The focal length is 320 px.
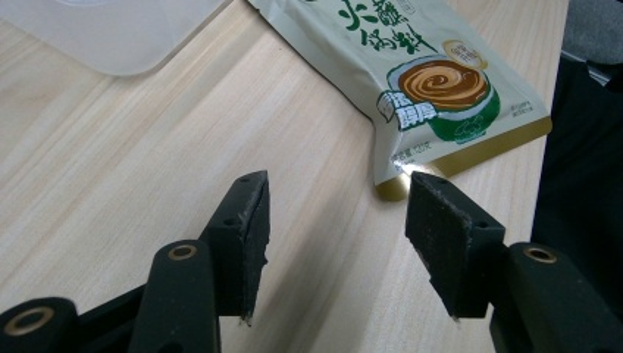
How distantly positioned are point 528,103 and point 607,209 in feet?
0.408

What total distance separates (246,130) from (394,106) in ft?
0.237

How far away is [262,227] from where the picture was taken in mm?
87

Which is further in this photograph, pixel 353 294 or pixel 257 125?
pixel 257 125

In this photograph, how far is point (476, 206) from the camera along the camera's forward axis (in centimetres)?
7.7

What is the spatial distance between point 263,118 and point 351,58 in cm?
5.4

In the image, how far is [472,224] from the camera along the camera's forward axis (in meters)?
0.070

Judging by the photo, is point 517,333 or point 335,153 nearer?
point 517,333

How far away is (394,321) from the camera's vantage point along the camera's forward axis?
131 mm

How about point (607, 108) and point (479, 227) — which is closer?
point (479, 227)

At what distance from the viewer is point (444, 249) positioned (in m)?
0.078

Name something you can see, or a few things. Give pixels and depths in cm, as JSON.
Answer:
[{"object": "green soup packet", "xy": [434, 81], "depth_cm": 16.5}]

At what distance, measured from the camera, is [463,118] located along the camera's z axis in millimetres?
157

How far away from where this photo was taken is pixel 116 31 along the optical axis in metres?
0.169

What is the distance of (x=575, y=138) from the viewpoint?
27.9 cm

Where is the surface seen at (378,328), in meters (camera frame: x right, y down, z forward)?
(0.027, 0.061, 0.129)

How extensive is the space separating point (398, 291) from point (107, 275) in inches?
4.66

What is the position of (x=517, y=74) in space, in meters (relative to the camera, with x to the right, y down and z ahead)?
(0.127, -0.063, 0.195)
